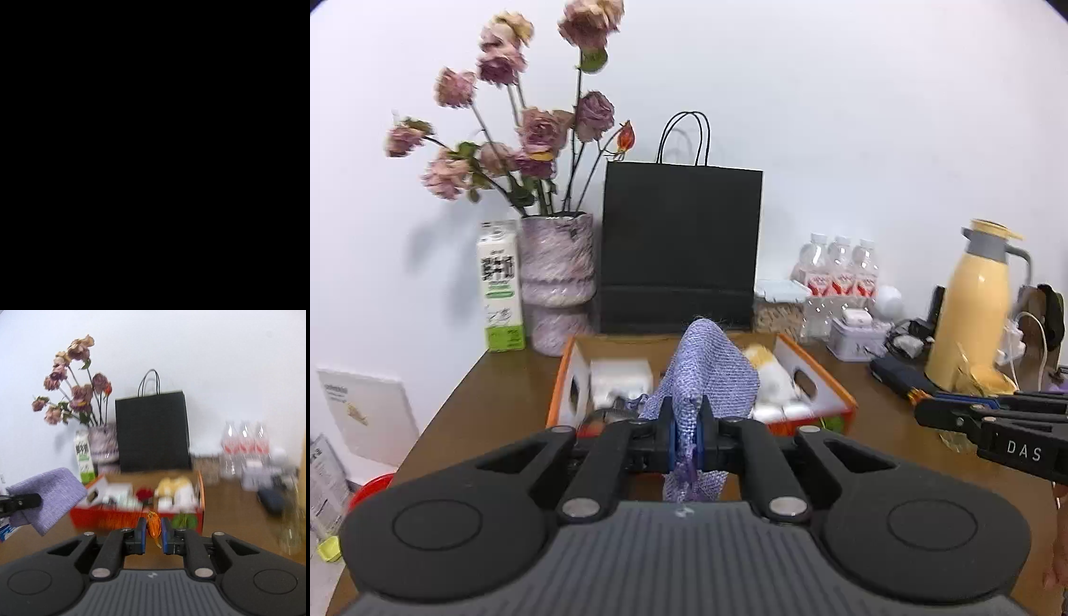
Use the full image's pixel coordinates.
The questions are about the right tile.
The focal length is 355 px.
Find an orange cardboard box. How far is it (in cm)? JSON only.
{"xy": [826, 374], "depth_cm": 42.3}
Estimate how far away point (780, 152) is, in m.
0.611
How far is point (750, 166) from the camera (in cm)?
61.7
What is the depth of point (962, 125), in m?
0.603
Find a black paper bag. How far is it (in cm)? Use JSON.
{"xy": [682, 246], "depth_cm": 54.9}
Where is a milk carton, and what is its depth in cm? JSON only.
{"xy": [501, 283], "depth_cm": 54.7}
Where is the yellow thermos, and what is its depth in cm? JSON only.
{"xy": [974, 303], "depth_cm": 45.0}
